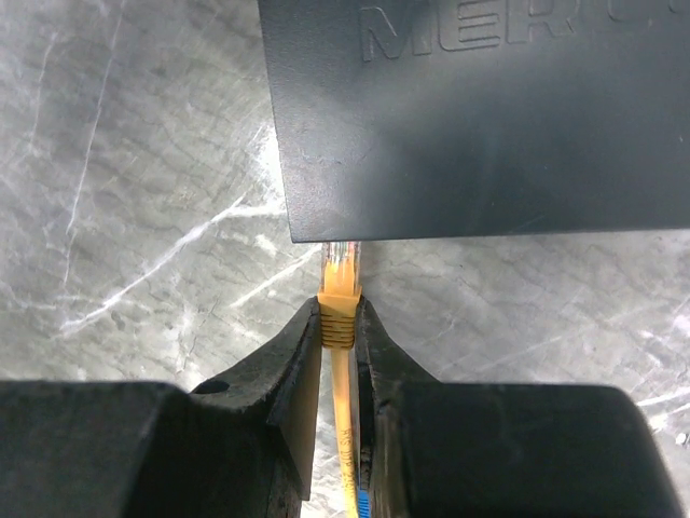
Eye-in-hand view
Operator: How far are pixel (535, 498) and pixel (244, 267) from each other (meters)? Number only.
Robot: 0.138
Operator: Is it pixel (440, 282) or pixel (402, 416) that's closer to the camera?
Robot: pixel (402, 416)
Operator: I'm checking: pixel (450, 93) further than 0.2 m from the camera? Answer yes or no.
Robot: No
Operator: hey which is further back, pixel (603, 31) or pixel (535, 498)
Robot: pixel (603, 31)
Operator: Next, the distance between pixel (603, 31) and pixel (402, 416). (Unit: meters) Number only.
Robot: 0.094
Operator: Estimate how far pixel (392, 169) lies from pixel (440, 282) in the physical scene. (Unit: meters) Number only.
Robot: 0.051
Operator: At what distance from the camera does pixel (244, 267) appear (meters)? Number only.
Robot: 0.156
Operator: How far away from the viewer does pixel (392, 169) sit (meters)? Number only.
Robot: 0.106
